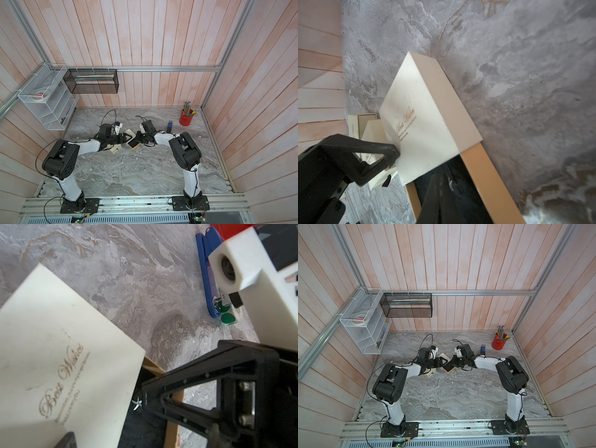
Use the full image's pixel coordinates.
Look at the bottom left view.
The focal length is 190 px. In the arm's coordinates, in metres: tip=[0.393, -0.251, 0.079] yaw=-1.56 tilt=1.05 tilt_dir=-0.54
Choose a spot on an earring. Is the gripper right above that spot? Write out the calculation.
Earring: at (137, 403)
Where the gripper would land: (110, 432)
Error right in the picture: about 0.031 m
Error up in the picture: about 0.016 m
Picture right, in the arm's axes = (cos(yaw), sin(yaw)) = (cos(-1.56), sin(-1.56)) = (0.011, -1.000)
Picture up, in the arm's axes = (-sin(yaw), cos(yaw)) = (1.000, 0.011)
Move = error right * picture right + error up * picture up = 0.031 * (0.011, -1.000) + 0.016 * (1.000, 0.011) = (0.016, -0.031) m
Target = tip + move = (0.393, -0.251) + (0.016, -0.031) = (0.409, -0.282) m
Length of the move = sqrt(0.016^2 + (-0.031)^2) = 0.035 m
Lined up (within 0.02 m)? 0.035 >= 0.02, so no
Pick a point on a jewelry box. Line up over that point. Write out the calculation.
Jewelry box: at (16, 368)
Where the gripper would land: (110, 432)
Error right in the picture: about -0.056 m
Error up in the picture: about 0.030 m
Picture right, in the arm's axes = (cos(yaw), sin(yaw)) = (cos(-1.56), sin(-1.56)) = (0.011, -1.000)
Picture up, in the arm's axes = (-sin(yaw), cos(yaw)) = (1.000, 0.011)
Move = error right * picture right + error up * picture up = -0.056 * (0.011, -1.000) + 0.030 * (1.000, 0.011) = (0.029, 0.056) m
Target = tip + move = (0.393, -0.251) + (0.029, 0.056) = (0.422, -0.195) m
Length of the move = sqrt(0.029^2 + 0.056^2) = 0.063 m
Lined up already (within 0.02 m)? 0.063 >= 0.02, so no
